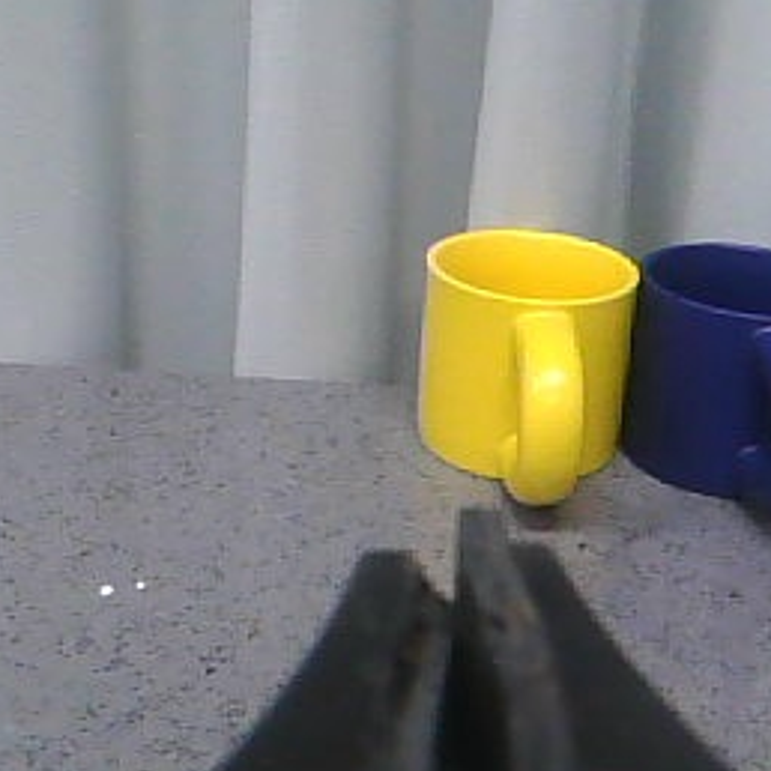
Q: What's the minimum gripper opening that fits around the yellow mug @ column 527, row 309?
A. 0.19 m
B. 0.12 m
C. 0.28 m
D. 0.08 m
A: D. 0.08 m
